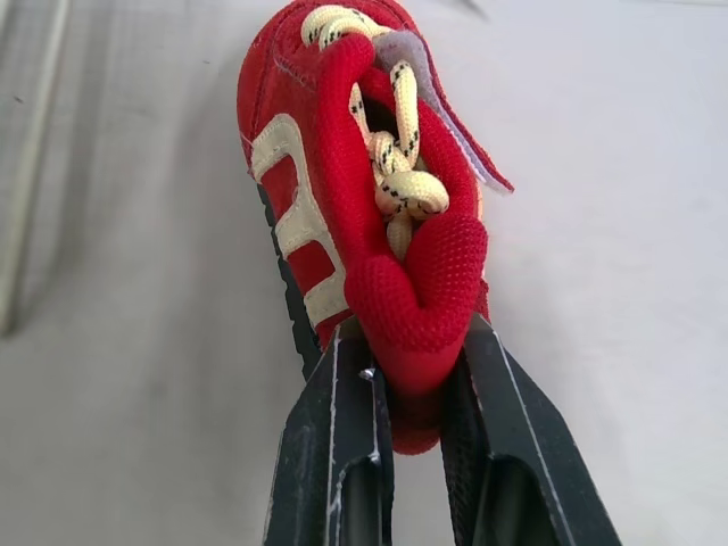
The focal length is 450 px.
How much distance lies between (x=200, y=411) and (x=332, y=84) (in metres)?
0.08

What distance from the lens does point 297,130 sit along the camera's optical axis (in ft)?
0.33

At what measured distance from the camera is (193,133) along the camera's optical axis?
152mm

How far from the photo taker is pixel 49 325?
11.7 centimetres

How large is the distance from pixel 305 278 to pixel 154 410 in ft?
0.17

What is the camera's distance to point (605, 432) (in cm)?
11.6

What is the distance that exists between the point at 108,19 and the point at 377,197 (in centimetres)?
14.9

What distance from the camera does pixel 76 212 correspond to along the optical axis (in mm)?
130

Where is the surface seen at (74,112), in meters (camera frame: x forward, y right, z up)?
(0.147, -0.096, 0.055)

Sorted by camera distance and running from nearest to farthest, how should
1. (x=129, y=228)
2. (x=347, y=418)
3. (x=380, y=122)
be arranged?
(x=347, y=418), (x=380, y=122), (x=129, y=228)

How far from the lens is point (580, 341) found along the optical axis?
128 millimetres

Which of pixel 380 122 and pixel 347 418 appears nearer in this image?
pixel 347 418

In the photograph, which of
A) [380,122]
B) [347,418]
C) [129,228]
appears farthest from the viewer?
[129,228]

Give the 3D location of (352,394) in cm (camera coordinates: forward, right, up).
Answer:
(6.4, -0.2, -1.7)

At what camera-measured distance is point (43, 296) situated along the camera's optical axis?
120 mm

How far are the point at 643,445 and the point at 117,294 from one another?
0.15 m

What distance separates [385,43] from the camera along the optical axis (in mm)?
101

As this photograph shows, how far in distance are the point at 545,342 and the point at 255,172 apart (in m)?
0.09

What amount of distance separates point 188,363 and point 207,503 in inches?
1.34

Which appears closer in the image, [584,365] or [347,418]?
[347,418]

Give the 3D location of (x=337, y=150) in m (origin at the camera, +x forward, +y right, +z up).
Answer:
(0.086, -0.005, 0.024)

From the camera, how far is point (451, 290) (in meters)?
0.07
